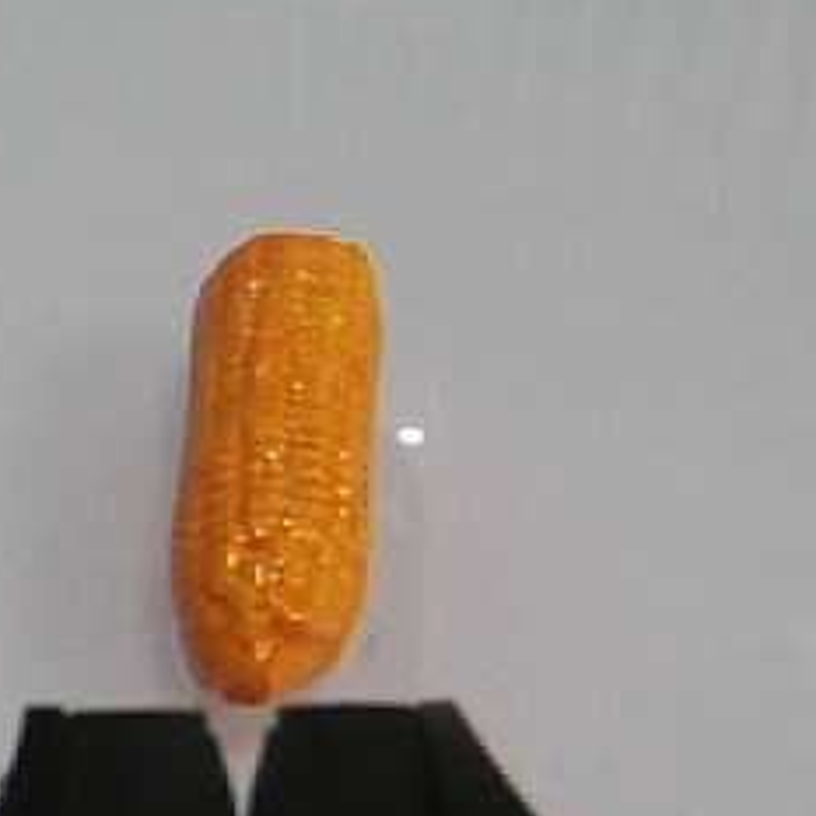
Operator: How wide is the corn, for grasping purposes?
A. 2.0 centimetres
B. 3.8 centimetres
C. 7.3 centimetres
Robot: B. 3.8 centimetres
Operator: Could you estimate how far the corn is from the camera?
A. 33.7 centimetres
B. 66.8 centimetres
C. 47.4 centimetres
D. 24.0 centimetres
Robot: A. 33.7 centimetres
